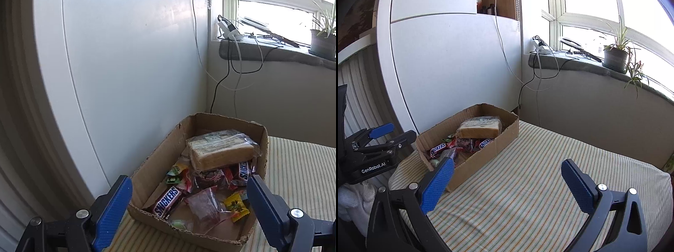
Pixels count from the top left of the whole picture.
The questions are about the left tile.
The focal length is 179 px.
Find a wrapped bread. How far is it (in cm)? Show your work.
Pixel: (221, 152)
Edge pixels: (188, 156), (254, 141)
Size in pixels = √((254 - 188)² + (156 - 141)²) = 68 px
Actual size ≈ 11.7 cm
Depth = focal length · actual size / size in pixels = 179 · 11.7 / 68 = 30.8 cm
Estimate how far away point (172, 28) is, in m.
0.363
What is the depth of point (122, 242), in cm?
20.1
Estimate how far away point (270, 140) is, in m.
0.404
